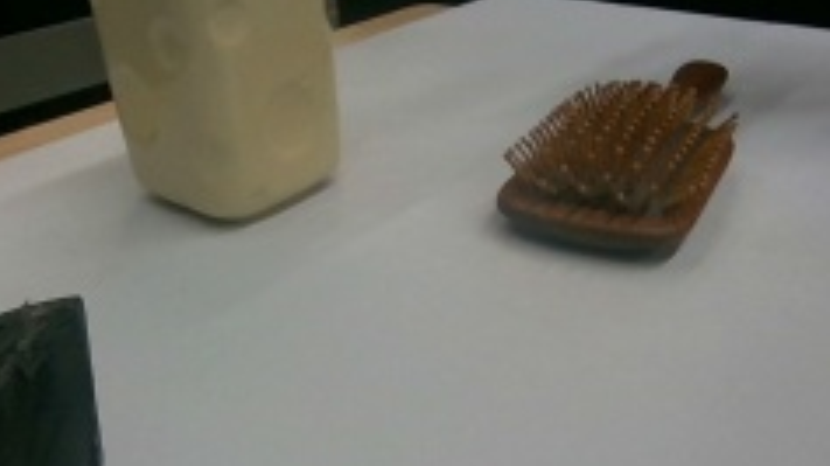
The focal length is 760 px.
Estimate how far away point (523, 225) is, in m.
0.335
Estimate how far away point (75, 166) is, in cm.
41.5
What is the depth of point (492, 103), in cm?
47.0
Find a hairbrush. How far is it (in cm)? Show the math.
Pixel: (618, 162)
Edge pixels: (526, 133), (723, 166)
Span in pixels = √((723 − 526)² + (166 − 133)²) = 200 px
Physical span ≈ 9.0 cm
Distance = focal length × physical span / span in pixels = 760 × 9.0 / 200 = 34.2 cm
